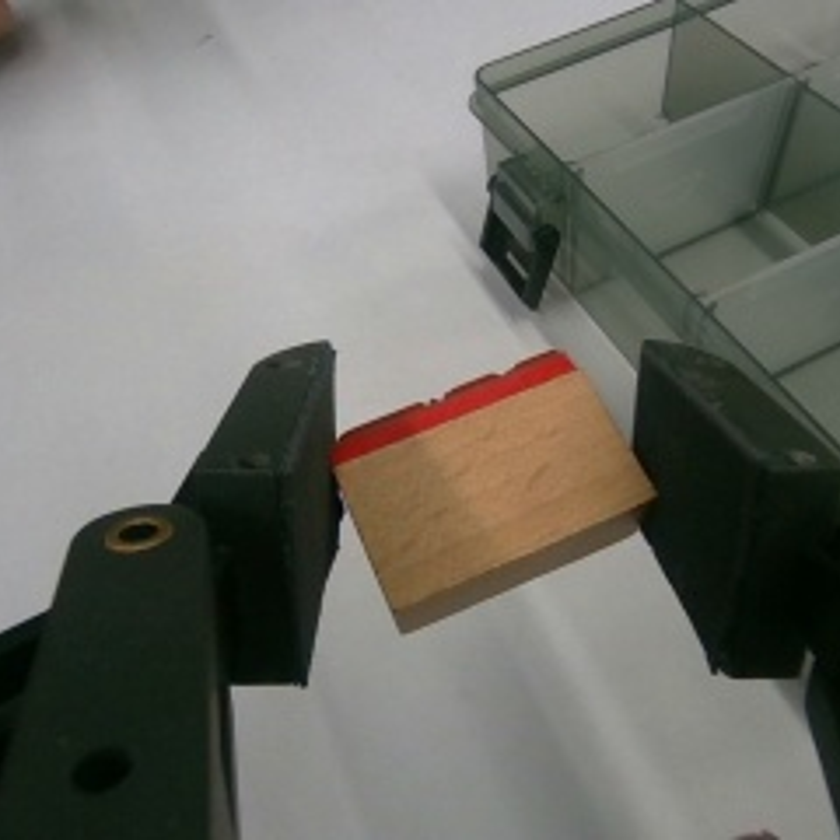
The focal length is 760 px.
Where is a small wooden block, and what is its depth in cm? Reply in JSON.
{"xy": [491, 477], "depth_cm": 8.8}
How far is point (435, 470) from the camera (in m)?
0.091
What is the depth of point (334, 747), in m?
0.148
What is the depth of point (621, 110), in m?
0.224
